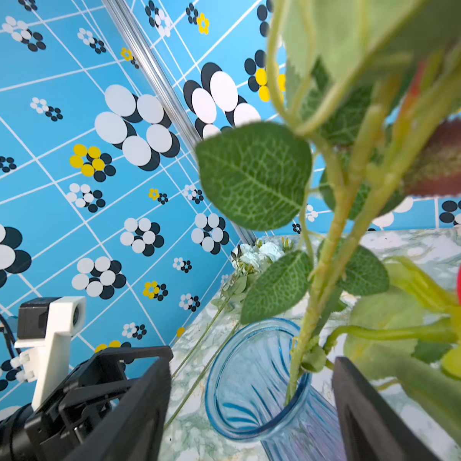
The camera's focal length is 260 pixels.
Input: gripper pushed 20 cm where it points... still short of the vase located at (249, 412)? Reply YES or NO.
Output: NO.
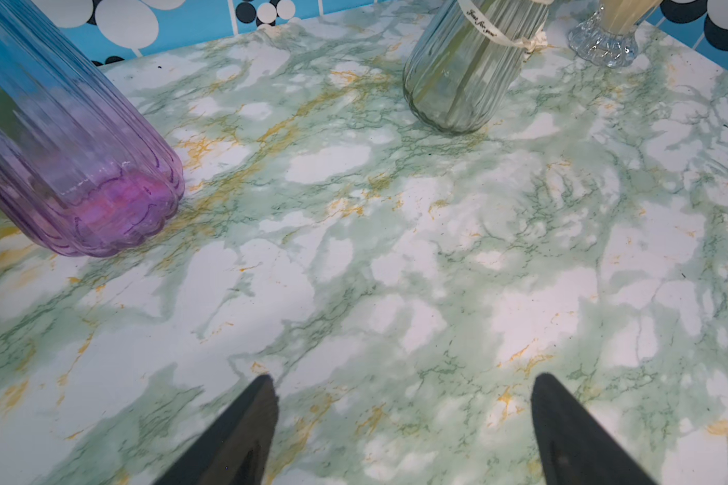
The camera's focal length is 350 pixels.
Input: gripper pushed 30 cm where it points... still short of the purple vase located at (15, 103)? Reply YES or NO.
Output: NO.
